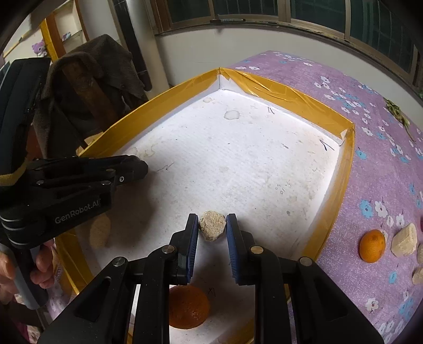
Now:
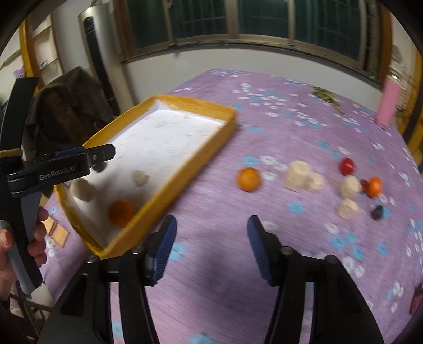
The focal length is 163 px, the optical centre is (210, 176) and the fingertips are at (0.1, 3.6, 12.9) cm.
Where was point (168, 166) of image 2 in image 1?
[263, 206]
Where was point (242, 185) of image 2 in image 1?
[368, 257]
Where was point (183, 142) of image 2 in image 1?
[280, 158]
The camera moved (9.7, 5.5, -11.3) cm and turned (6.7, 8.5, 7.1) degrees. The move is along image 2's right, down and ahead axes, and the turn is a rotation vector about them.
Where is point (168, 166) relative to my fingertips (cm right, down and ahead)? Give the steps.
Same point in image 1: (263, 206)
Lens distortion: small
Without the rotation = (263, 206) rotated by (-6.7, -8.5, -7.1) degrees = (243, 219)
Shift in x = 243 - 168 = 75 px
Pixels from centre = 243 - 210 = 33 px
Depth = (focal length * move right - pixels from centre * move ahead) / shift = (163 * 9.7 - 33 * (-11.3)) / 75 = (1581.1 - (-372.9)) / 75 = 1954 / 75 = 26.1 cm
Right of the camera = (x - centre x) * depth / focal length = (168 - 210) * 26.1 / 163 = -6.7 cm
Down from the camera = (y - centre y) * depth / focal length = (166 - 176) * 26.1 / 163 = -1.6 cm
Offset = (right, down, depth) - fingertips = (-6.7, -1.6, 26.1) - (0.1, 3.6, 12.9) = (-6.8, -5.2, 13.2) cm
Between the fingers? no
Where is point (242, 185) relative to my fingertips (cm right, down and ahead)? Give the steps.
Same point in image 1: (368, 257)
Lens distortion: too large to triangulate
Estimated depth ~ 20.3 cm
Right of the camera = (x - centre x) * depth / focal length = (242 - 210) * 20.3 / 163 = 4.0 cm
Down from the camera = (y - centre y) * depth / focal length = (185 - 176) * 20.3 / 163 = 1.1 cm
Offset = (right, down, depth) - fingertips = (4.0, 1.1, 20.3) - (0.1, 3.6, 12.9) = (3.9, -2.5, 7.4) cm
Between the fingers? no
